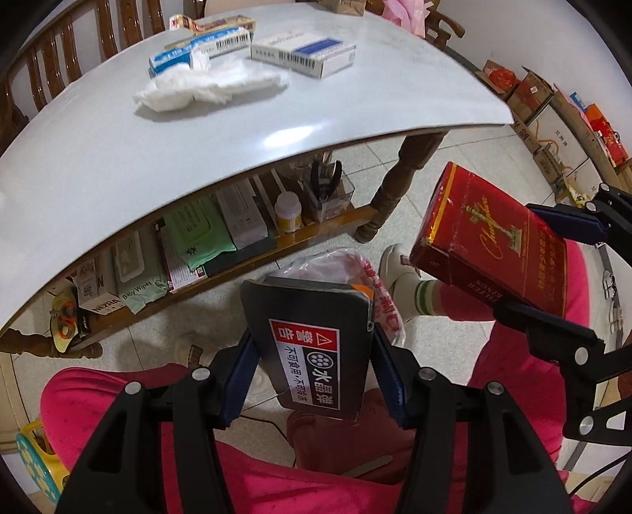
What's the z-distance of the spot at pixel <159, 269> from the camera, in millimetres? 396 mm.
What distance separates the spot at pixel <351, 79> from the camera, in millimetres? 168 mm.
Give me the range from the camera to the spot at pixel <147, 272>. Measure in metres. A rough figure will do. 0.37 m.
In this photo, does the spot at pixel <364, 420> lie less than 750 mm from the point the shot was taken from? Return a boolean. True
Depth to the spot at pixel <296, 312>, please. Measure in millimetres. 84 mm.
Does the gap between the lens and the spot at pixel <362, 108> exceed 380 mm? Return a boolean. False
